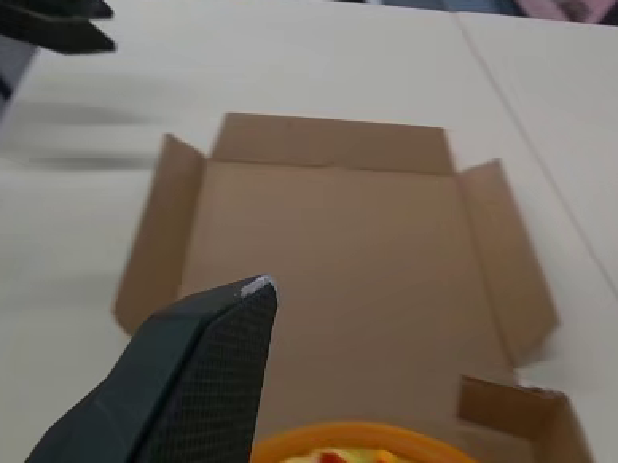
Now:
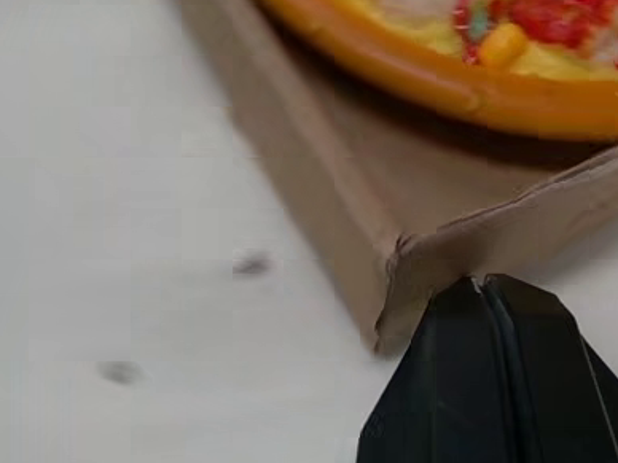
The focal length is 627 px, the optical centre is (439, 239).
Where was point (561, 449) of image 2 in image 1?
on the gripper
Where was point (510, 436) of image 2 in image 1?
on the gripper
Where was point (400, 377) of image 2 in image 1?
on the gripper
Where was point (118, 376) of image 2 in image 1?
out of view
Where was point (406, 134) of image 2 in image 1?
out of view
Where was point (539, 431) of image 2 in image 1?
on the gripper
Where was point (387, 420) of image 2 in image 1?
on the gripper
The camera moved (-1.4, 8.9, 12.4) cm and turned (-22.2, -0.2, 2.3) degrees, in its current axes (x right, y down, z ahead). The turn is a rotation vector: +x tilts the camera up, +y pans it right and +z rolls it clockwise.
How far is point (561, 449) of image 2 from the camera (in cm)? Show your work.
Match in image 1: it moves with the camera, so can't triangulate
Estimated depth ≈ 5.9 cm
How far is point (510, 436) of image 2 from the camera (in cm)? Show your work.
Match in image 1: it moves with the camera, so can't triangulate
Estimated depth ≈ 6.2 cm
